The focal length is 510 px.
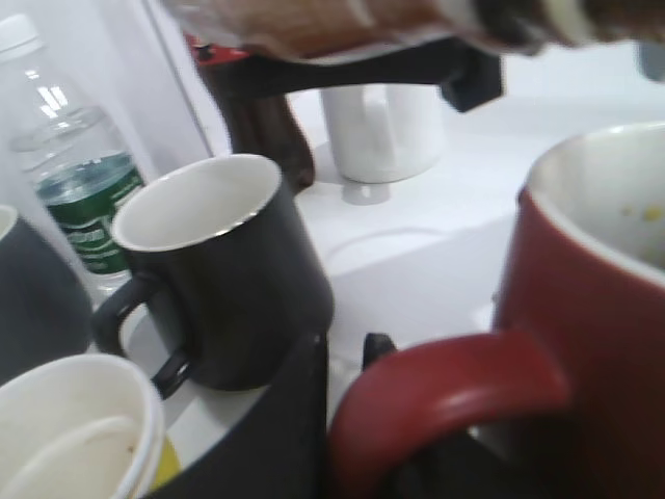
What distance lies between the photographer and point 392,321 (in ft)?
0.820

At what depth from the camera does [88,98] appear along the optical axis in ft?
0.924

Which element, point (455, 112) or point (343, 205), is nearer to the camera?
point (343, 205)

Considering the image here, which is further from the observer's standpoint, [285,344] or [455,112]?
[455,112]

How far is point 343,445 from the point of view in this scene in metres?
0.072

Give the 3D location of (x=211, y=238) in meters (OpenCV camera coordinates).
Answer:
(-0.047, 0.002, 0.200)

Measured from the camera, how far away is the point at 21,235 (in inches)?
10.20

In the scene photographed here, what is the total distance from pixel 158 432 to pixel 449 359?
0.311 ft

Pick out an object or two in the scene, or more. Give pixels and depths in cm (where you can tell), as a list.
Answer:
- water bottle (74, 177)
- white cup (386, 131): 32.2 cm

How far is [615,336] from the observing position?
0.062 metres

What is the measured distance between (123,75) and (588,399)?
39.7 centimetres

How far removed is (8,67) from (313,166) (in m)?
0.190

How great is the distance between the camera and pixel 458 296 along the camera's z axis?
0.824 feet

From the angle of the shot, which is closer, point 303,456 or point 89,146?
point 303,456

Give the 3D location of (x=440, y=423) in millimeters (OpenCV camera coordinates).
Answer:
(14, 25, 67)

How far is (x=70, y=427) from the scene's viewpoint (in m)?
0.171

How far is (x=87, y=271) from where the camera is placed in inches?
11.69
